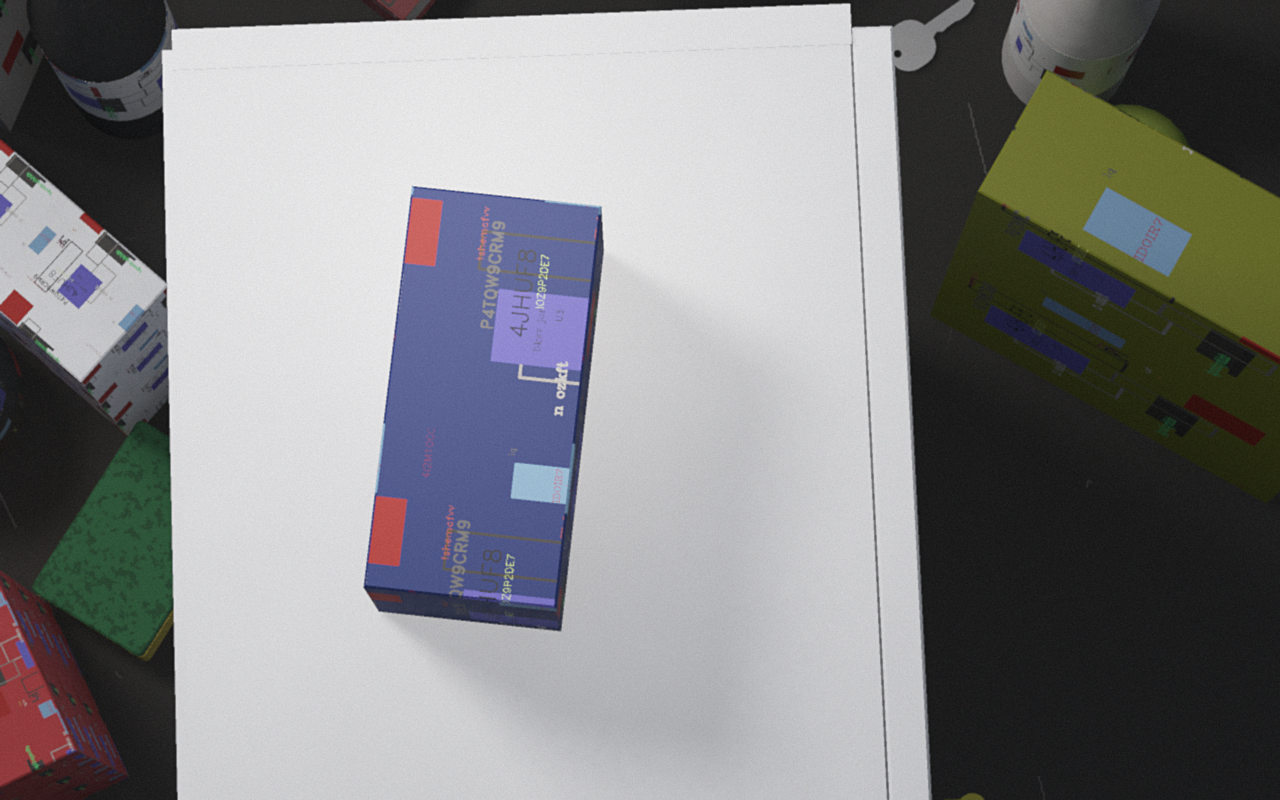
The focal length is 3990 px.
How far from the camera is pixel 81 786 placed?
1815 mm

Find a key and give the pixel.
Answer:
[921, 37]

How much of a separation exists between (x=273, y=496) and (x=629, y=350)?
0.13 meters

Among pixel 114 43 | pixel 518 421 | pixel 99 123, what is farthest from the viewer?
pixel 99 123

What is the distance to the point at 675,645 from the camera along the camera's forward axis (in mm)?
1339

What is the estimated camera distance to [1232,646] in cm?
187.4

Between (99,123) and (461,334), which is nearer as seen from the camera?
(461,334)

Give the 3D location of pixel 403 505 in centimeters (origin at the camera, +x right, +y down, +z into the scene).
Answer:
(-7.5, 3.4, 127.1)

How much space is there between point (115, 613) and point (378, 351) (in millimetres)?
529

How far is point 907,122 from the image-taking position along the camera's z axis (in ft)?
6.28

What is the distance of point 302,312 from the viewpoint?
1.36m

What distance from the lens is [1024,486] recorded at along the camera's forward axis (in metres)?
1.89

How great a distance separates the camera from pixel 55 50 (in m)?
1.77

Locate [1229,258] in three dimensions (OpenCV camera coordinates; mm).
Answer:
(239, -57, 1614)

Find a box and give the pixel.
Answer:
(485, 408)

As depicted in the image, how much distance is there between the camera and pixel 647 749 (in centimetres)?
133.4

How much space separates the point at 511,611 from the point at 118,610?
1.944 feet

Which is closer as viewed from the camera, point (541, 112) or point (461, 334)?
point (461, 334)

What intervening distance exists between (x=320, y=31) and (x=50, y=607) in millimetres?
577
